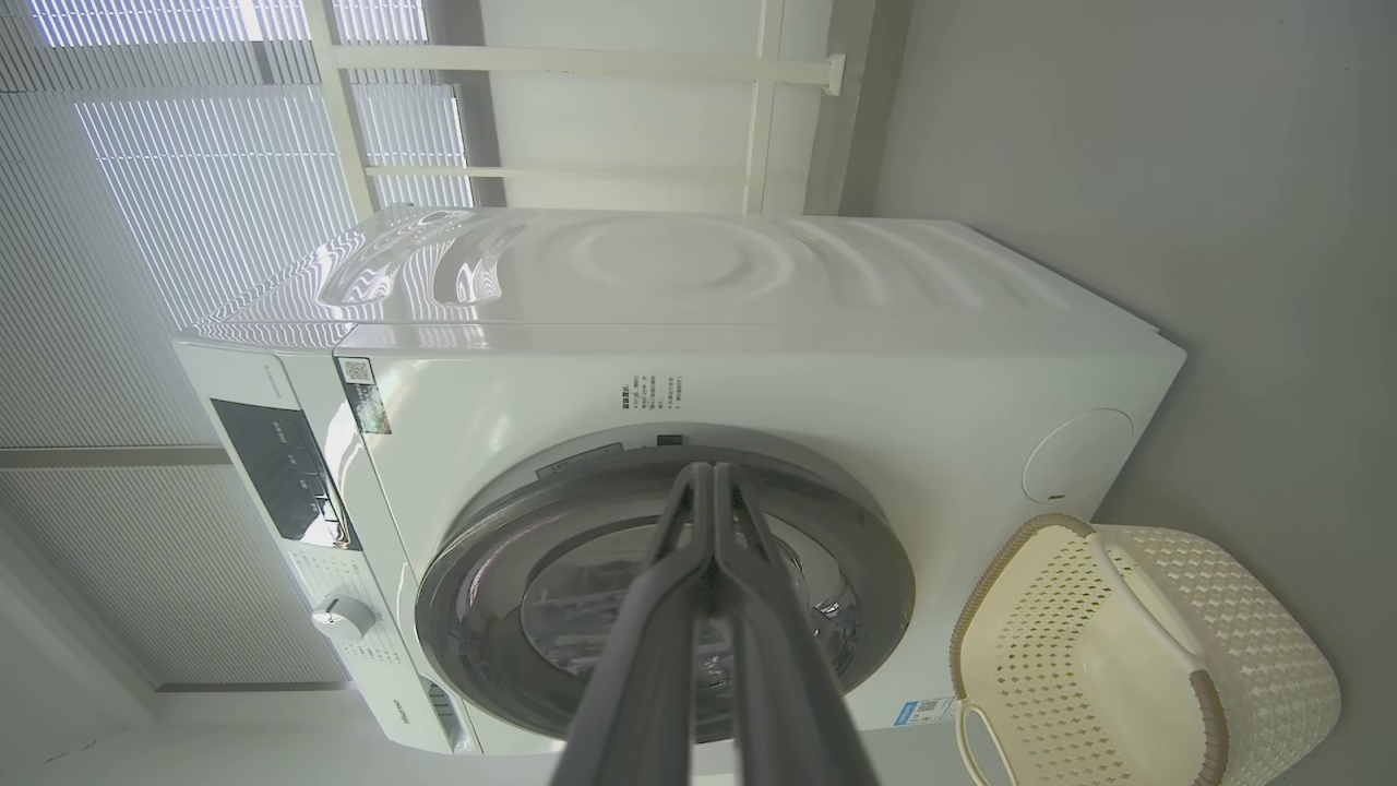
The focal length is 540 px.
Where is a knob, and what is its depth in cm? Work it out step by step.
Location: (342, 618)
Endpoints: (319, 603), (365, 633)
Size in pixels = √((365 − 319)² + (633 − 603)²) = 55 px
Physical size ≈ 5.6 cm
Depth = focal length × physical size / size in pixels = 540 × 5.6 / 55 = 55.0 cm
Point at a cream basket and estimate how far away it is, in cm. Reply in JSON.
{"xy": [1142, 675], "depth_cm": 51.9}
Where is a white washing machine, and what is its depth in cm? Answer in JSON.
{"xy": [467, 385], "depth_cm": 40.8}
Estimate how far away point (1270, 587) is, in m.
0.400
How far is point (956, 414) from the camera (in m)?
0.440
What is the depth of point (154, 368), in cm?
136.1
